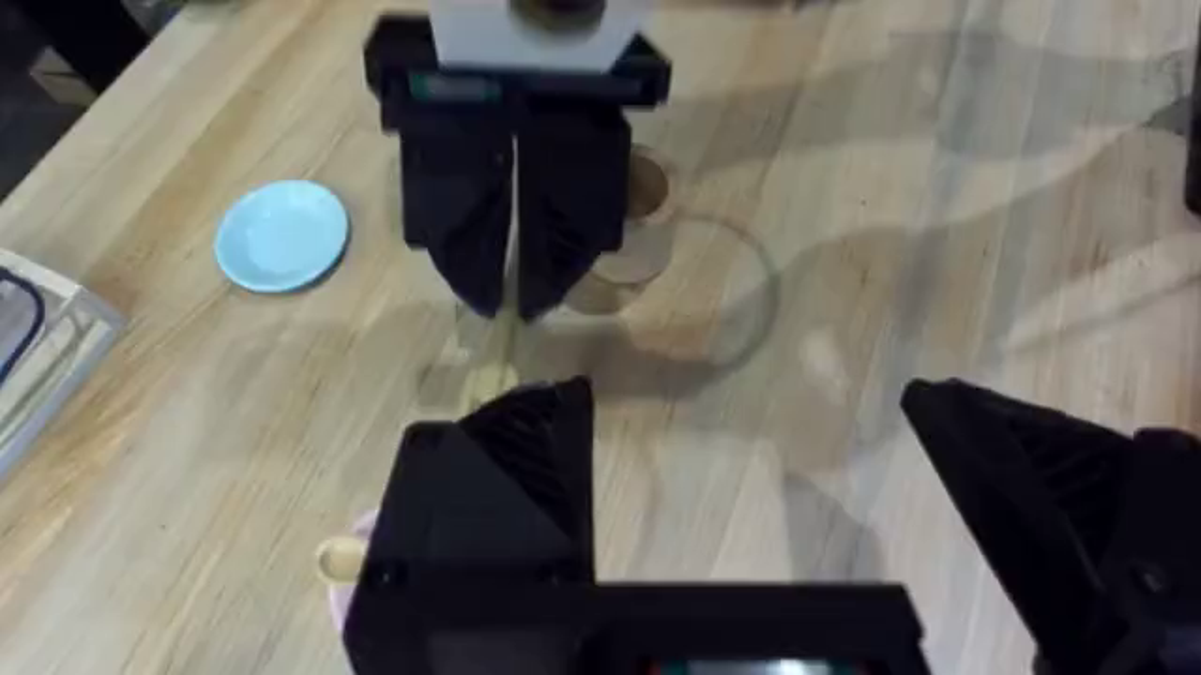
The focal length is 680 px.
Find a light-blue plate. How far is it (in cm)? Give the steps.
Pixel: (286, 225)
Edges: (220, 267), (343, 206)
Size in the image = √((343 − 220)² + (267 − 206)²) = 137 px
True size ≈ 7.9 cm
Depth = focal length × true size / size in the image = 680 × 7.9 / 137 = 39.2 cm
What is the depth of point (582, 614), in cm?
9.8
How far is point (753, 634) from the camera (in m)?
0.091
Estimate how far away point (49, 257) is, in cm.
42.4
